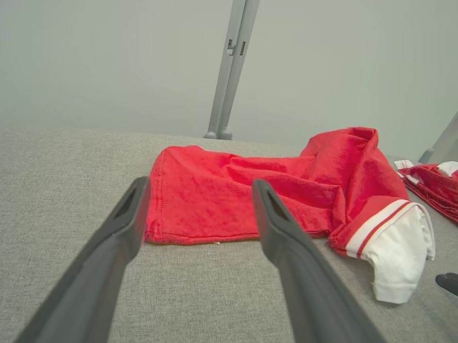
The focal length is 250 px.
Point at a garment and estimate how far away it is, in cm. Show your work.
Location: (339, 187)
Edges: (157, 159), (431, 228)
Size in the image = √((431 − 157)² + (228 − 159)²) = 283 px
True size ≈ 28.6 cm
Distance = focal length × true size / size in the image = 250 × 28.6 / 283 = 25.3 cm
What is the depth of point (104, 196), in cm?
26.1
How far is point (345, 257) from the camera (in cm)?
24.4
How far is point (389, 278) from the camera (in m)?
0.20
